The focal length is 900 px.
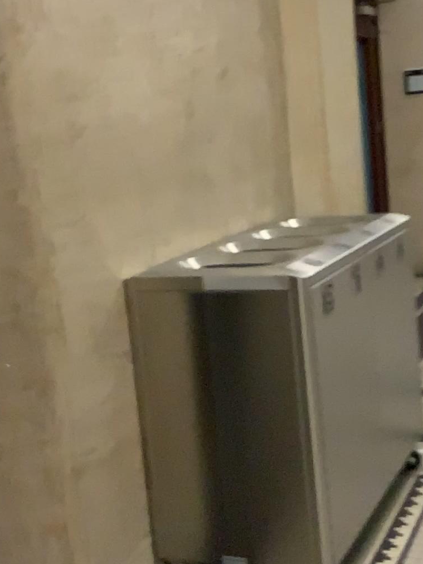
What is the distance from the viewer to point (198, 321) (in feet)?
8.59

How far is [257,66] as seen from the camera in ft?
11.9

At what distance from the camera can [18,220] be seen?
232cm

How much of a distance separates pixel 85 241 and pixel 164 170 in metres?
0.51

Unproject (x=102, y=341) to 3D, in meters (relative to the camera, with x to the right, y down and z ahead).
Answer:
(-0.31, 0.17, 2.58)

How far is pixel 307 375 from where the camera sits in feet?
8.23

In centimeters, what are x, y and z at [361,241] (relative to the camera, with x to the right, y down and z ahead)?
(48, -13, 287)

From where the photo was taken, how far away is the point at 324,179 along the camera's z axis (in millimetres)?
4010

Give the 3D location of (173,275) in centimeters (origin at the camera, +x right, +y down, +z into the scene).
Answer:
(-11, -2, 266)

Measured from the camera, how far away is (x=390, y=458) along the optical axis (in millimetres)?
3216

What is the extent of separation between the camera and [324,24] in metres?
3.91

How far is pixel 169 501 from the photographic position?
2.85 m

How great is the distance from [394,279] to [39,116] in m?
1.43

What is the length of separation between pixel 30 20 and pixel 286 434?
4.29 feet

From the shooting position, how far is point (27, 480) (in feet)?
8.11
